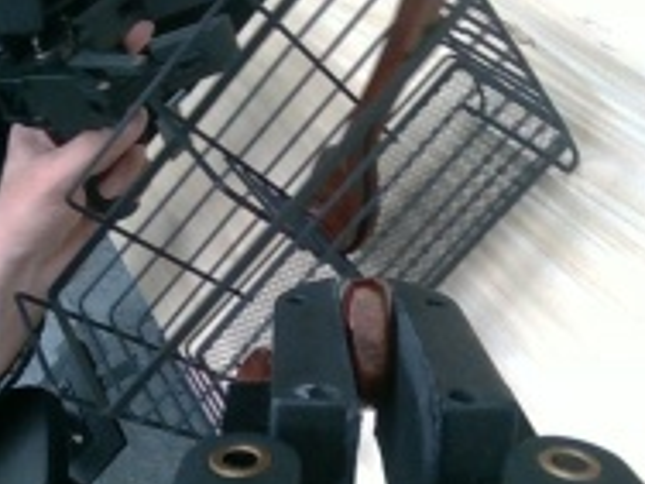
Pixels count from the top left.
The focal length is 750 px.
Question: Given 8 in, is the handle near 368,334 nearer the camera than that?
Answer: Yes.

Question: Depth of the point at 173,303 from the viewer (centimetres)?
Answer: 47.0 cm.

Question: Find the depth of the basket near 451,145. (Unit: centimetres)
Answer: 39.2 cm.

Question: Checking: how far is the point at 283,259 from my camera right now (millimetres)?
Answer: 386 mm.

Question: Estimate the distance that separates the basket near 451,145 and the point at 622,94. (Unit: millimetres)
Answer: 84 mm.

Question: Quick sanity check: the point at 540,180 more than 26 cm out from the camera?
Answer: Yes.

